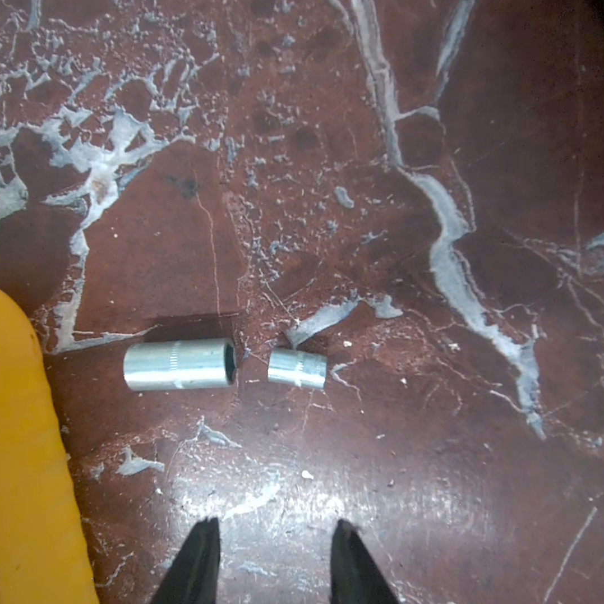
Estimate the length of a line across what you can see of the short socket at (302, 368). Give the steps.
True span ≈ 2.5 cm
Edges: (268, 363), (326, 373)
Span in pixels = √((326 - 268)² + (373 - 363)²) = 59 px
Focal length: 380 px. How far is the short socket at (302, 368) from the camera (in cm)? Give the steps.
Depth = focal length · true span / span in pixels = 380 · 2.5 / 59 = 16.1 cm
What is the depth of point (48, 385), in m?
0.193
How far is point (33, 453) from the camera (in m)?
0.165
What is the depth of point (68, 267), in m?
0.184
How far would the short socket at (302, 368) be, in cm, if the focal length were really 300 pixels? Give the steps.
Depth = focal length · true span / span in pixels = 300 · 2.5 / 59 = 12.7 cm
